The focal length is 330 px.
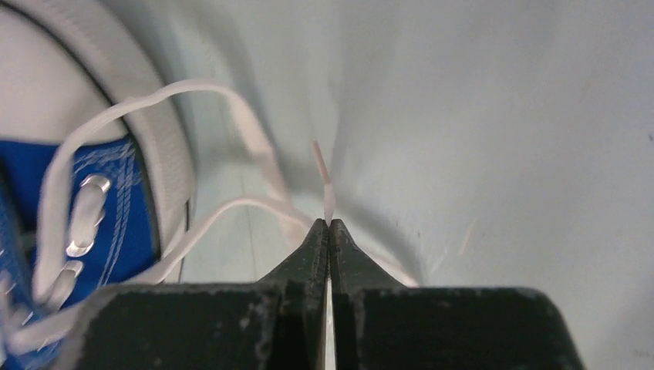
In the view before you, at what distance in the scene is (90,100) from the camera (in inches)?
5.18

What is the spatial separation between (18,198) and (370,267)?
0.153 metres

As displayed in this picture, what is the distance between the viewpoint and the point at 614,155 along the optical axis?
13.6 cm

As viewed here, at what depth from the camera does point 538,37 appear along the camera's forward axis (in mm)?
121

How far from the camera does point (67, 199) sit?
13.6 cm

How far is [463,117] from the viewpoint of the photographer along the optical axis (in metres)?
0.138

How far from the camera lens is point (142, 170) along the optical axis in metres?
0.144

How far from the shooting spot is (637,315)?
0.172m

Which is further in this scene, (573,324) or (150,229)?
(573,324)

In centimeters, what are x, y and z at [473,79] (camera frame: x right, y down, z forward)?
(5.7, -4.2, 13.1)

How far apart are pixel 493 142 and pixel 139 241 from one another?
166 mm

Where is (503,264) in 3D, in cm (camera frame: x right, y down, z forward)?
(8.9, 4.0, 16.9)

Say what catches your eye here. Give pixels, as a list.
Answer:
- loose white lace (248, 135)

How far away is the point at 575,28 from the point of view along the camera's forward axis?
4.63 inches

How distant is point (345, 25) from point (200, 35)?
0.200 feet

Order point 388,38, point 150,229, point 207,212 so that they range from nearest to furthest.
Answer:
point 388,38, point 150,229, point 207,212

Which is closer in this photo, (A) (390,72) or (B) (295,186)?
(A) (390,72)

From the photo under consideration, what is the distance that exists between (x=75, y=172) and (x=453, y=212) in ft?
0.544
